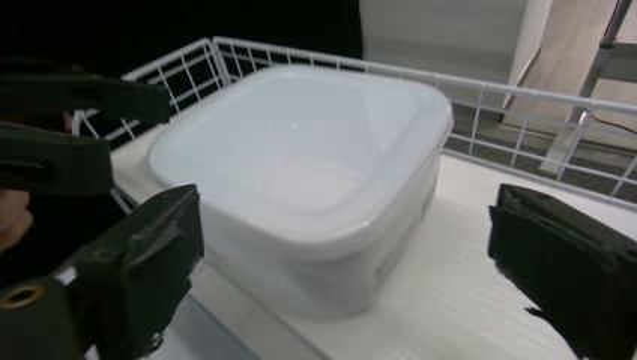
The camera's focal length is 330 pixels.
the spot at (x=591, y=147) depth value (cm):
139
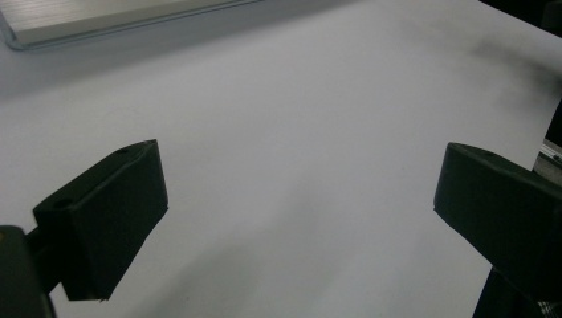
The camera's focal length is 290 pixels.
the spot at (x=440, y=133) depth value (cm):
24
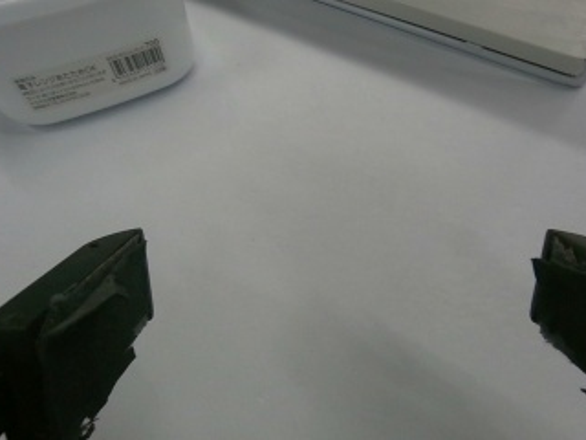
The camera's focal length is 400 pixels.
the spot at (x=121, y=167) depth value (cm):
19
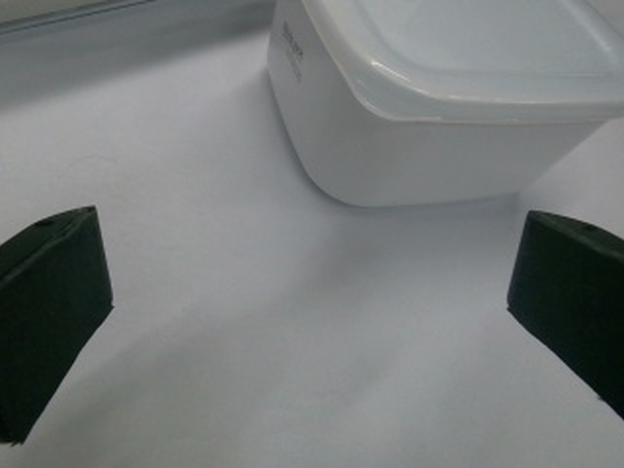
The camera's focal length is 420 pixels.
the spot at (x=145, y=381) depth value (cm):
12
